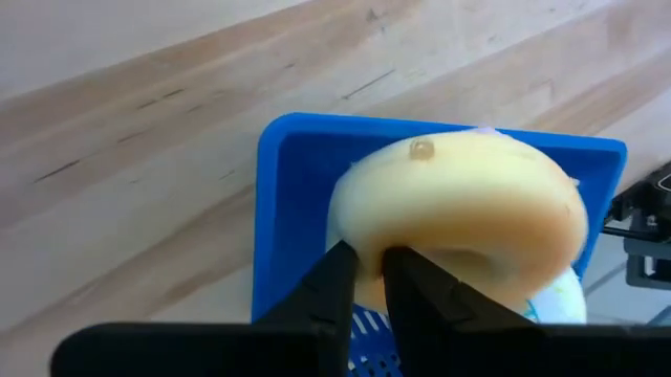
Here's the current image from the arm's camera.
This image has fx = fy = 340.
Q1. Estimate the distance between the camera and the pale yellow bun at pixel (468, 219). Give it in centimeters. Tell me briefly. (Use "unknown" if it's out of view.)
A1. Approximately 9.0 centimeters.

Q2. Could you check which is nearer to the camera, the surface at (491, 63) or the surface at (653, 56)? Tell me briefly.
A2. Looks like the surface at (491, 63).

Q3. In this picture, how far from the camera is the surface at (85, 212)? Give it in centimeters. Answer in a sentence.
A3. The surface at (85, 212) sits about 11.6 centimeters away.

